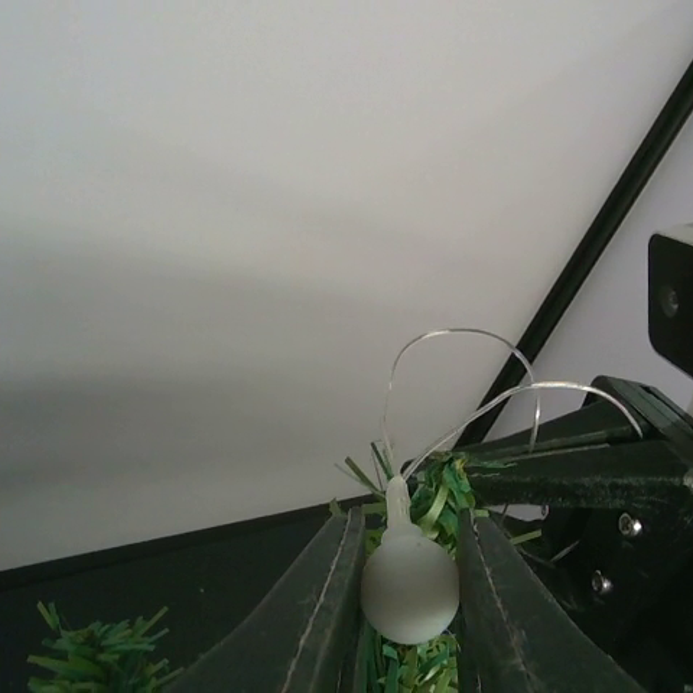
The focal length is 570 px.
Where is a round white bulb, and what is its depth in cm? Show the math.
Pixel: (410, 583)
Endpoints: (377, 628), (442, 547)
Size in the image = √((442 - 377)² + (628 - 547)²) = 104 px
Physical size ≈ 1.5 cm
Distance from the camera = focal length · physical size / size in the image = 570 · 1.5 / 104 = 8.2 cm
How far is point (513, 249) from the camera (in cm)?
75.4
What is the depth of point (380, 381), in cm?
73.4
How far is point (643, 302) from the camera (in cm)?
83.2
